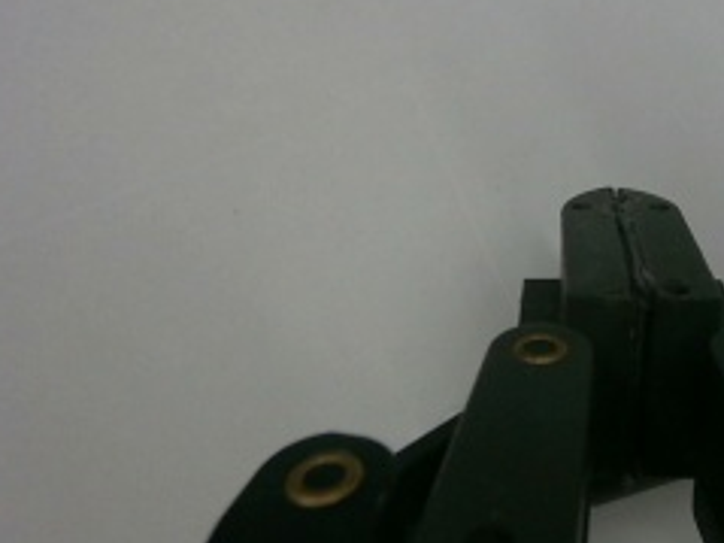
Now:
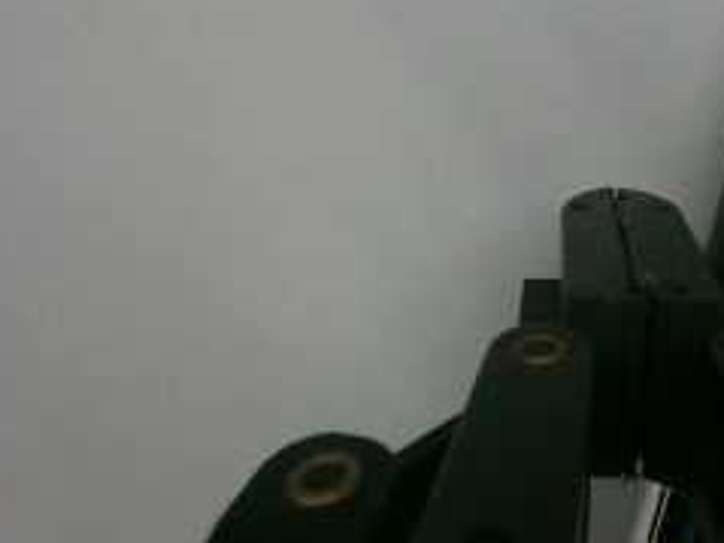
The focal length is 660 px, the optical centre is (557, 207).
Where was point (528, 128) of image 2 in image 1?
hidden
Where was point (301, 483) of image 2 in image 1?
on the gripper
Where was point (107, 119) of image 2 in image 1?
[238, 330]
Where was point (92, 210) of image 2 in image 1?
[211, 432]
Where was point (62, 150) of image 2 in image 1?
[190, 359]
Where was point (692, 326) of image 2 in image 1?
on the gripper
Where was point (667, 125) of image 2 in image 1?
out of view
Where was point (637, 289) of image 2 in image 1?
on the gripper
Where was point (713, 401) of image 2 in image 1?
on the gripper
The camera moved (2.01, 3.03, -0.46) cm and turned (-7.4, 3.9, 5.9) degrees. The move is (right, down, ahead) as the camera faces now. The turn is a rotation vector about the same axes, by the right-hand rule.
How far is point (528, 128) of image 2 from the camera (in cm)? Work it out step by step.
In image 1: hidden, so can't triangulate
Estimated depth ≈ 12.6 cm
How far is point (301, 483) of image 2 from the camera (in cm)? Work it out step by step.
In image 1: it moves with the camera, so can't triangulate
Estimated depth ≈ 5.7 cm
